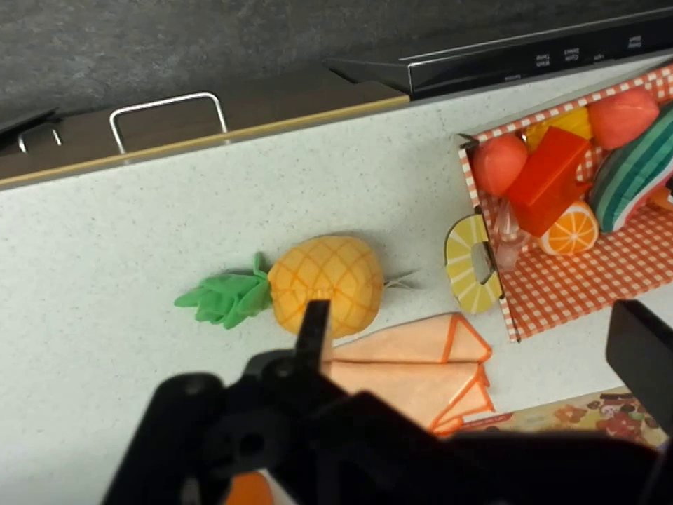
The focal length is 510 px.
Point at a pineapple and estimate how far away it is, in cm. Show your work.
Location: (328, 268)
Endpoints: (215, 275), (382, 291)
Apparent size = sqrt((382 - 215)^2 + (291 - 275)^2) = 168 px
Physical size ≈ 14.1 cm
Depth = focal length * physical size / apparent size = 510 * 14.1 / 168 = 42.8 cm
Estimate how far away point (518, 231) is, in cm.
46.6
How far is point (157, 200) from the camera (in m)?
0.421
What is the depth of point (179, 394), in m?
0.105
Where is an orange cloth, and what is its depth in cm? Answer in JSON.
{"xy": [412, 363], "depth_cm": 51.9}
